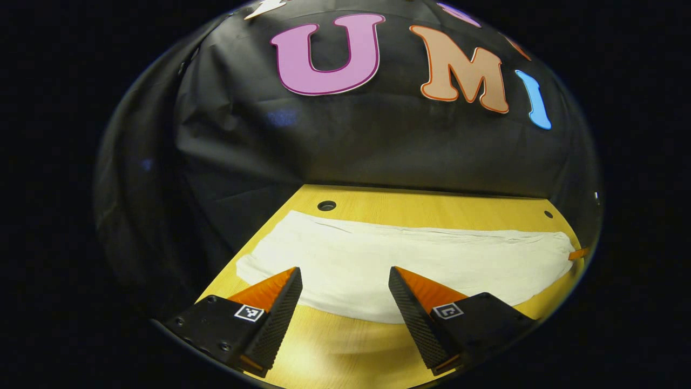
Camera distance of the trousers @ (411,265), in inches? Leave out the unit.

11.1

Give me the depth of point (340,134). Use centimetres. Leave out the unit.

44.6

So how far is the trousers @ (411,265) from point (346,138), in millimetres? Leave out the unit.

384

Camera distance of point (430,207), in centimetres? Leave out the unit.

45.5

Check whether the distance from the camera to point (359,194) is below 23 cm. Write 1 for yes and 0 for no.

0

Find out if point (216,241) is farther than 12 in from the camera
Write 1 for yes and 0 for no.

1

